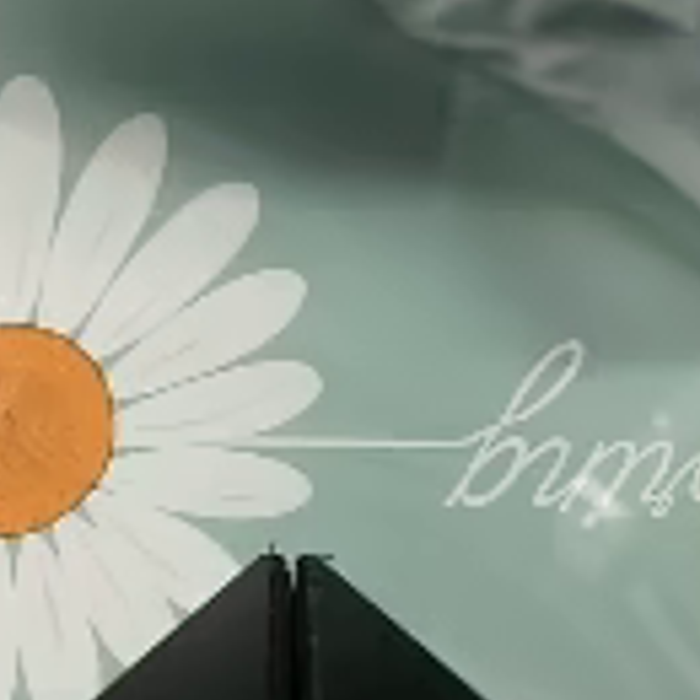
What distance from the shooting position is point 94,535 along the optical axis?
0.233 metres

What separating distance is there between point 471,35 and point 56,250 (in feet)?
0.302

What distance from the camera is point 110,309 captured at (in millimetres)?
228

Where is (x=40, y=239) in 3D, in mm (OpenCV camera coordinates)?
(-53, -19, 220)

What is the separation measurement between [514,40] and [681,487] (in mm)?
110

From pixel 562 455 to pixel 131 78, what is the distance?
123 mm

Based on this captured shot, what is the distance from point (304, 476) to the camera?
0.252 meters

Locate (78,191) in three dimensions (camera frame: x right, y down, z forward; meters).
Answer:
(-0.047, -0.027, 0.222)

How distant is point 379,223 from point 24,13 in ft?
0.252

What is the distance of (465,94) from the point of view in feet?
0.839

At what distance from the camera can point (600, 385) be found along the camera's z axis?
0.930 feet

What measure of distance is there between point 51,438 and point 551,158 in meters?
0.116

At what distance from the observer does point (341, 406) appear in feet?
0.831

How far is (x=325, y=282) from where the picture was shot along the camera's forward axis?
24.7cm

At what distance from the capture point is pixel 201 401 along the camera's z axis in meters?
0.239

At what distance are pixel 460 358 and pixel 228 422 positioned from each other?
52mm

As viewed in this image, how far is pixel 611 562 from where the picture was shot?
0.294 m

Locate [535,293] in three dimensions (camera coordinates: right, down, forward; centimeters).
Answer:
(3.9, -1.2, 27.1)
